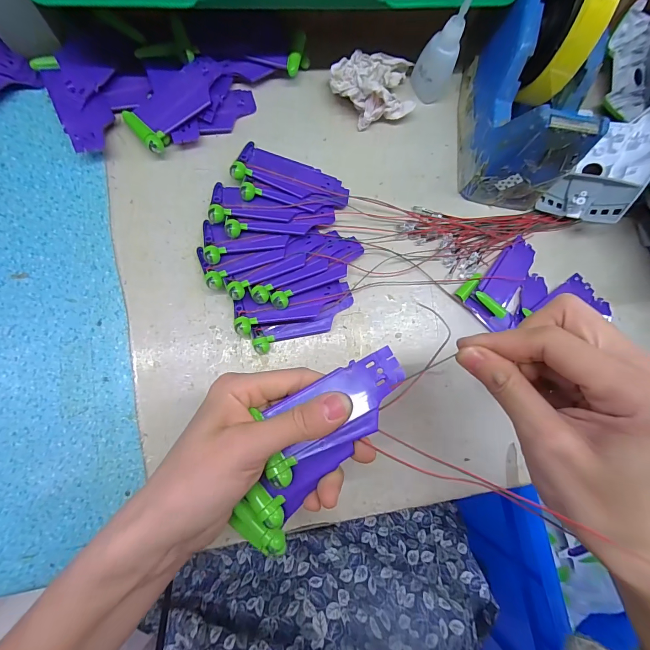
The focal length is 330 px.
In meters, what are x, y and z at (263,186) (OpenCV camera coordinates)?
(-0.052, -0.118, 0.284)

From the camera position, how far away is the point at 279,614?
287 mm

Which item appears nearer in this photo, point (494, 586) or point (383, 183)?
point (383, 183)

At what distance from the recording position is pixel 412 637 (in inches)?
11.84

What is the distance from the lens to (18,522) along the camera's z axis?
236mm

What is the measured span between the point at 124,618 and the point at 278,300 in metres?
0.204

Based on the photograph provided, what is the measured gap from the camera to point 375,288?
29.7 centimetres

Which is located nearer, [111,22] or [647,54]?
[111,22]

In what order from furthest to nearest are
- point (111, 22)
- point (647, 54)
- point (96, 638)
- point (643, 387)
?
1. point (647, 54)
2. point (111, 22)
3. point (96, 638)
4. point (643, 387)

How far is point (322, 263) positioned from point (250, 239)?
0.206ft

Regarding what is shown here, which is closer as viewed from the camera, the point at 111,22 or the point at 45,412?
the point at 45,412

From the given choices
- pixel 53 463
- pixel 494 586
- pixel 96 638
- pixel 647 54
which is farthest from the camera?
pixel 494 586

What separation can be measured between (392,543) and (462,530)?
0.251ft

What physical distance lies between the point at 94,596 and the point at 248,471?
0.091 metres

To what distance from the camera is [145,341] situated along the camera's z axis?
0.872 feet

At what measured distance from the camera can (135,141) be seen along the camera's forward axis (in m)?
0.284

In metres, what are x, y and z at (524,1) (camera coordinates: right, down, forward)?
(0.152, -0.246, 0.254)

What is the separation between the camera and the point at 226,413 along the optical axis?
0.580 feet

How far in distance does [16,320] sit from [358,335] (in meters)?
0.268

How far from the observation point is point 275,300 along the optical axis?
264 mm

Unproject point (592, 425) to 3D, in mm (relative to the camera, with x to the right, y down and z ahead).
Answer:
(114, 43, 143)

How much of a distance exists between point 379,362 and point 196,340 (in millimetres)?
160

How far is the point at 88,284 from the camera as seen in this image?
0.266 metres
